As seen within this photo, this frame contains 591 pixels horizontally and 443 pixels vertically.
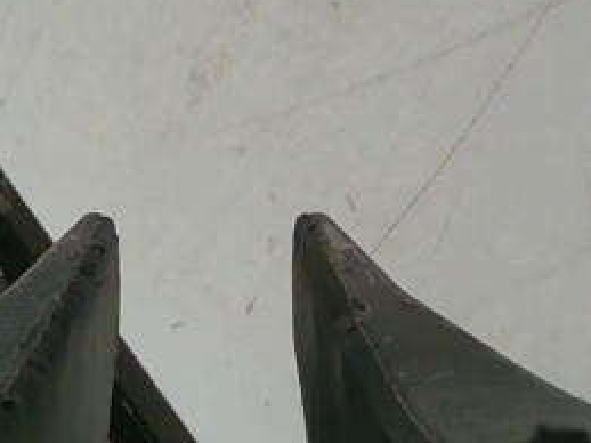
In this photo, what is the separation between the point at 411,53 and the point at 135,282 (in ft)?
0.511

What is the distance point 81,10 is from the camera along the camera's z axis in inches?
17.98

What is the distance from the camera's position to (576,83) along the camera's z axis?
310 mm

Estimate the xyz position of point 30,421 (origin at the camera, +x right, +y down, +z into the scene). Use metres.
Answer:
(-0.024, 0.018, 0.089)

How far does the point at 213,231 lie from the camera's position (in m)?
0.395

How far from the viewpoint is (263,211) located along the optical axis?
380mm

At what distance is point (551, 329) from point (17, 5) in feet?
1.047

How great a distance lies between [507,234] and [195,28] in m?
0.166

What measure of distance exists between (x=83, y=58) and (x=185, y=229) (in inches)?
4.29

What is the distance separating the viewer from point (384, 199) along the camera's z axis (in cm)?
34.8

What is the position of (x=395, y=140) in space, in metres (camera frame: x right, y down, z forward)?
(0.034, -0.029, 0.347)

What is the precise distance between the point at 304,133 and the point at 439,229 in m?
0.067

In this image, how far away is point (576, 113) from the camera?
0.310 metres

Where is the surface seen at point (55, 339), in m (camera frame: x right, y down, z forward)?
(-0.025, 0.012, 0.101)

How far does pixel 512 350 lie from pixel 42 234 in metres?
0.245

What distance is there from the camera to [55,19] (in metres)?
0.468

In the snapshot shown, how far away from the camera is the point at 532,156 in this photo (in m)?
0.317

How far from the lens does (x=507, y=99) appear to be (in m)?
0.323
